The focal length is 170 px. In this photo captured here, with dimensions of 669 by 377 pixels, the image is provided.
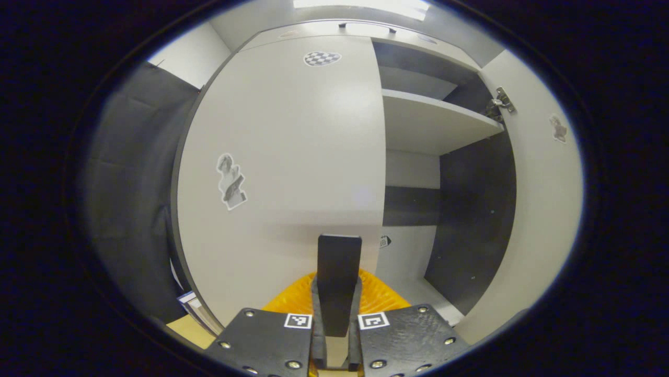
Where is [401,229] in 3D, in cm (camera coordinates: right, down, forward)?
(19.7, 12.7, 44.7)

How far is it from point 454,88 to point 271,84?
1.648ft

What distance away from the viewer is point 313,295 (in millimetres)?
102

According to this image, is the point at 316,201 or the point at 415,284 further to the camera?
the point at 415,284

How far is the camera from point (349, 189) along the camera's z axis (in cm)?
15.1

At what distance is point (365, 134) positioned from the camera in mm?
152

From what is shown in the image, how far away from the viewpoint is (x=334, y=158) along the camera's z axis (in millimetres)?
152

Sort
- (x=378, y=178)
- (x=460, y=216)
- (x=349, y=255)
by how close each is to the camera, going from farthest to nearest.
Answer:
(x=460, y=216) > (x=378, y=178) > (x=349, y=255)

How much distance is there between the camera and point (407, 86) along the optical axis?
368 millimetres

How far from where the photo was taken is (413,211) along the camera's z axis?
17.54 inches

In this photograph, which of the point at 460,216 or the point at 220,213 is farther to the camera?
the point at 460,216

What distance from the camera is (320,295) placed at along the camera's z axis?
114mm

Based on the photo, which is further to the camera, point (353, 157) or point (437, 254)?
point (437, 254)

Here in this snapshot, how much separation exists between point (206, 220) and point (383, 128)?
0.229m

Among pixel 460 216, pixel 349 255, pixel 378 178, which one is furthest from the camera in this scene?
pixel 460 216

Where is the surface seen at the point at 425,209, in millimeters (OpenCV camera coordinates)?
(274, 62, 443)

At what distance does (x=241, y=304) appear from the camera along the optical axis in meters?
0.146

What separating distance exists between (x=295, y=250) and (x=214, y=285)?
150mm

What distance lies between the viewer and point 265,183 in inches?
6.02

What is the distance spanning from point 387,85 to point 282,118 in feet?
1.339

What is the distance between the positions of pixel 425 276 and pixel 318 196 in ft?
1.790

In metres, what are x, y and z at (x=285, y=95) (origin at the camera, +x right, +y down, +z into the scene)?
(-0.056, -0.125, 0.157)

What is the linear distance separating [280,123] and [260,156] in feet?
0.147
